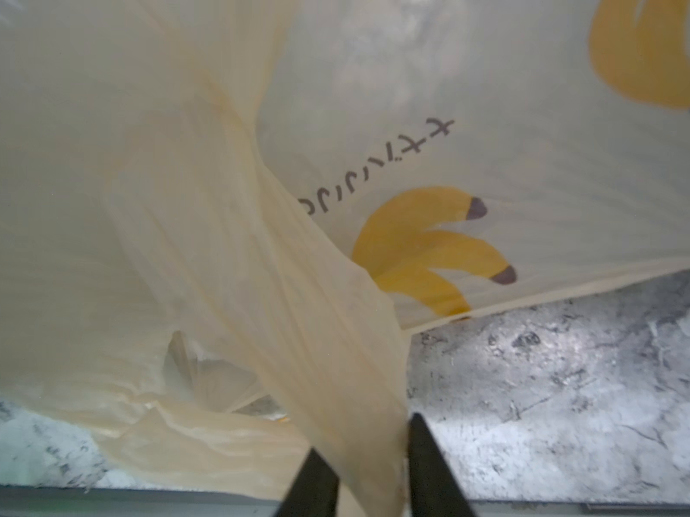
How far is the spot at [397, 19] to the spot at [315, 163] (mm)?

56 mm

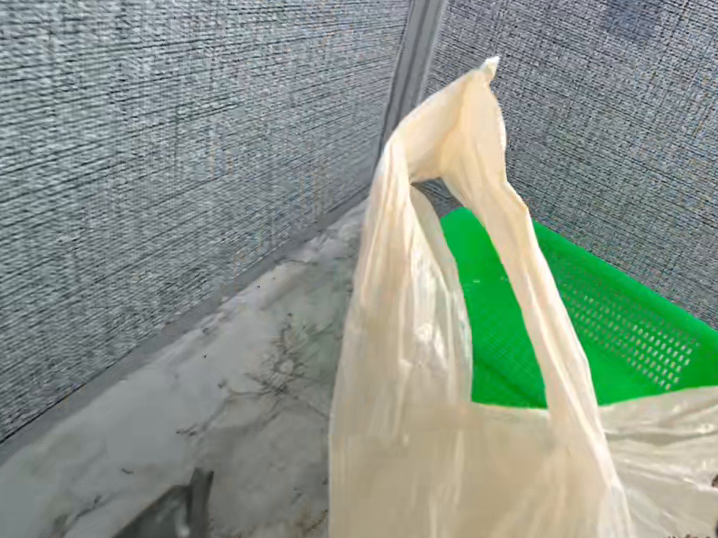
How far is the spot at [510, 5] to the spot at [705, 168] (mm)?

341 mm

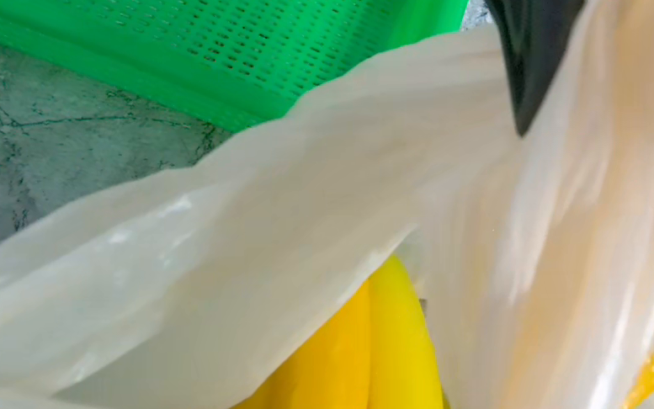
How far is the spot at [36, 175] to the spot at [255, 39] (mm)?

148 mm

